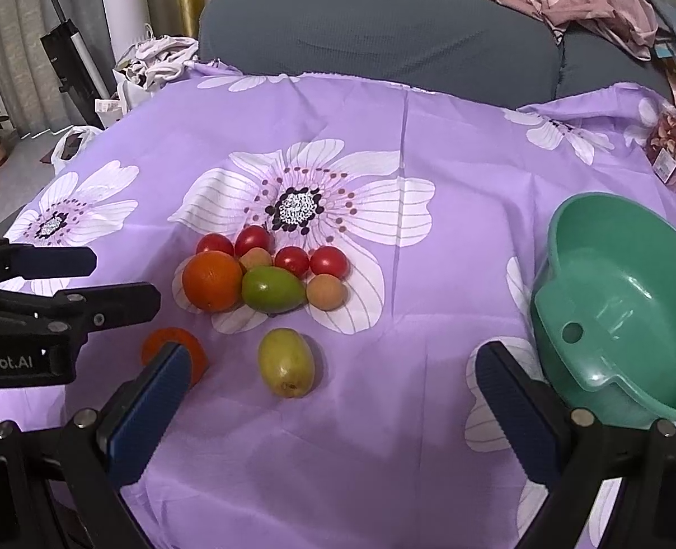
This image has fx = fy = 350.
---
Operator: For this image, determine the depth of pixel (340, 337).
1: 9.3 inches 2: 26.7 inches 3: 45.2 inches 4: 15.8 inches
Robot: 1
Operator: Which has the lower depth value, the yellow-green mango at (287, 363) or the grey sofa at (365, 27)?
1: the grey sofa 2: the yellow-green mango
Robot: 2
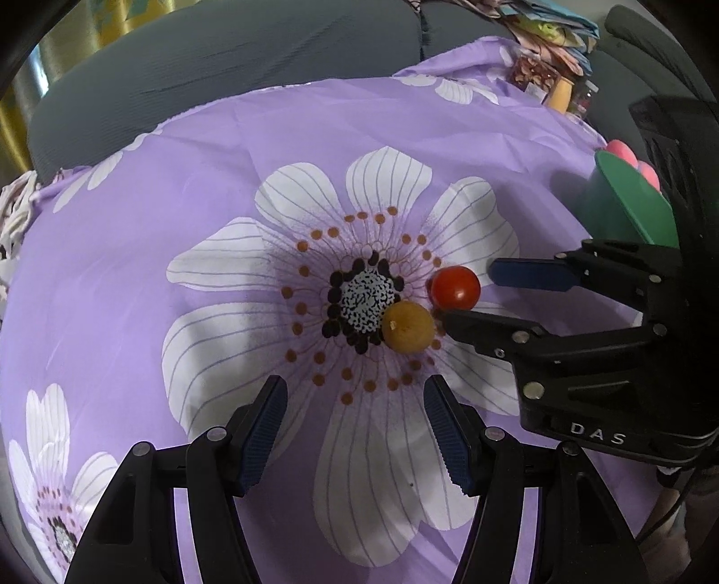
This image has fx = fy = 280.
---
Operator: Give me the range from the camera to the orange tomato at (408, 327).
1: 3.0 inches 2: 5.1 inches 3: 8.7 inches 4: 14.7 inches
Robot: 2
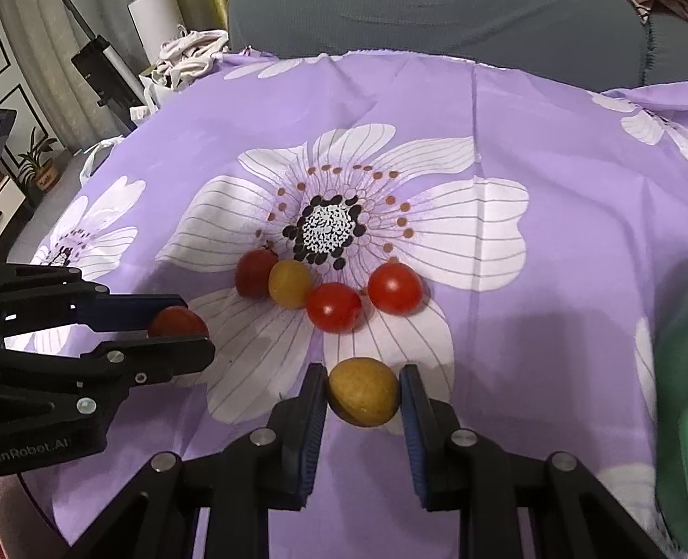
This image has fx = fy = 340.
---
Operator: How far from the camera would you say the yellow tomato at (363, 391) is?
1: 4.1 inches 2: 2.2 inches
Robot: 1
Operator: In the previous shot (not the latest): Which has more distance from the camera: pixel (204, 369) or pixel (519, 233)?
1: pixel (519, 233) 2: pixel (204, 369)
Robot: 1
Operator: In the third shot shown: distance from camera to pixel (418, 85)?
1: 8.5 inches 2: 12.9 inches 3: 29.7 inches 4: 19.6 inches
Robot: 2
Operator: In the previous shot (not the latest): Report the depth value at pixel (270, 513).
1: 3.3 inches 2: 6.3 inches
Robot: 1
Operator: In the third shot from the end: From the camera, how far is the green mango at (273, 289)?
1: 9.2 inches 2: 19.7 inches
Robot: 1
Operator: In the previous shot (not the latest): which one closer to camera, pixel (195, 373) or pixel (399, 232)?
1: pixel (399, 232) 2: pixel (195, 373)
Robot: 2
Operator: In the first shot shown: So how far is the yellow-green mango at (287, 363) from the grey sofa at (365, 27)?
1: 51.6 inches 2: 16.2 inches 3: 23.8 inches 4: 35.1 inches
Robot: 3
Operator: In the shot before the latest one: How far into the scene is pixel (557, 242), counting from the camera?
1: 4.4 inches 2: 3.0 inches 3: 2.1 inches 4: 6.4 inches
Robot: 4
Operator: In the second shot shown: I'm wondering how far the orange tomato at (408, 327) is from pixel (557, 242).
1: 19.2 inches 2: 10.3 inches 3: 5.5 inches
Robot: 3
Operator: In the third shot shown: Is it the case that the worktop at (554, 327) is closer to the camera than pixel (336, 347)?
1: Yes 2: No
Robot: 1
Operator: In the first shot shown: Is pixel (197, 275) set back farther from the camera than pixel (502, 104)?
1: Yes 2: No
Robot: 2
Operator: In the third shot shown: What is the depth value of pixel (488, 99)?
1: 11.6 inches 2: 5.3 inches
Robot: 1
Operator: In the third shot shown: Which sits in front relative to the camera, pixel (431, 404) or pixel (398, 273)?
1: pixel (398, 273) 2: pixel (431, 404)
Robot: 2
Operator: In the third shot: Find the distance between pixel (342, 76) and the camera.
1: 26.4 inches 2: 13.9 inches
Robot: 2
